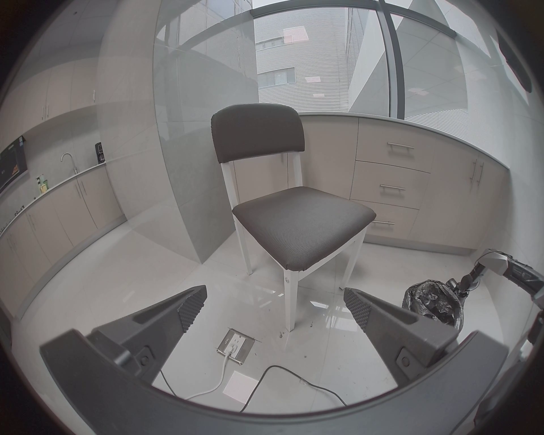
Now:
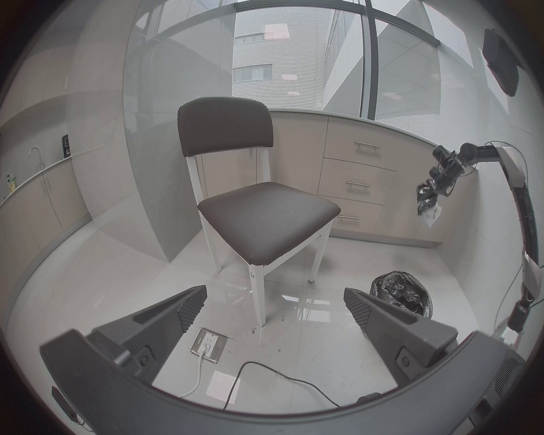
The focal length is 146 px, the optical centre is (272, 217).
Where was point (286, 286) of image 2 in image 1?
[316, 292]
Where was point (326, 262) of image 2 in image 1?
[359, 269]
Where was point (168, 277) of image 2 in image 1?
[200, 277]
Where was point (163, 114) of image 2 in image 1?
[195, 123]
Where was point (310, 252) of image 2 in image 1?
[342, 258]
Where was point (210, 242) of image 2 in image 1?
[242, 246]
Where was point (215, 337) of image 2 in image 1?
[242, 339]
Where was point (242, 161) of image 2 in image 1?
[273, 166]
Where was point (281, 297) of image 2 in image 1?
[309, 303]
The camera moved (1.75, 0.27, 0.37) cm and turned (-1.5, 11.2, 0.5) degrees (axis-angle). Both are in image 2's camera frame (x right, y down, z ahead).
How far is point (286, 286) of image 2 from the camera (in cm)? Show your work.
Match in image 1: (316, 292)
Lens distortion: too large to triangulate
Estimated depth: about 69.2 cm
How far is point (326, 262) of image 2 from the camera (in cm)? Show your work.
Match in image 1: (359, 269)
Lens distortion: too large to triangulate
Estimated depth: about 83.5 cm
